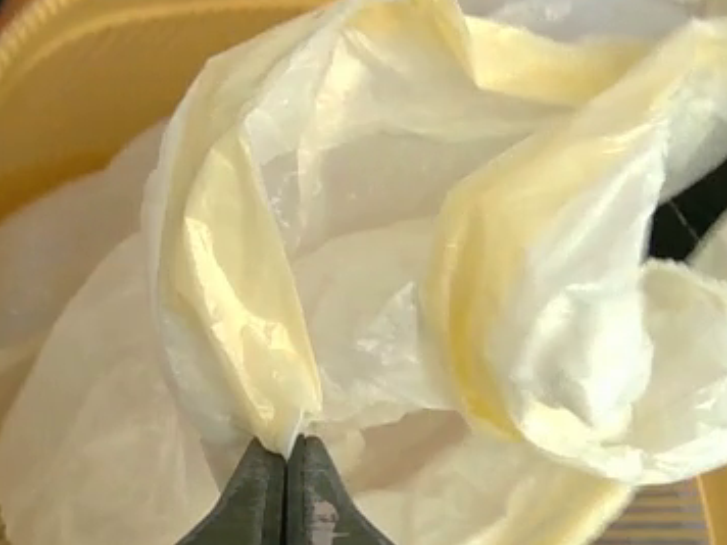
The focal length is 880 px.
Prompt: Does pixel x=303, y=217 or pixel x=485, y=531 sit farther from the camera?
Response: Pixel x=485, y=531.

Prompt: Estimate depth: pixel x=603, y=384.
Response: 16.4 centimetres.

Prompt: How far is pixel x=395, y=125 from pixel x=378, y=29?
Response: 1.8 centimetres.

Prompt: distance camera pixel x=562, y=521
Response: 21.4 centimetres.

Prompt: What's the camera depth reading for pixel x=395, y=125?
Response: 17.6 centimetres.

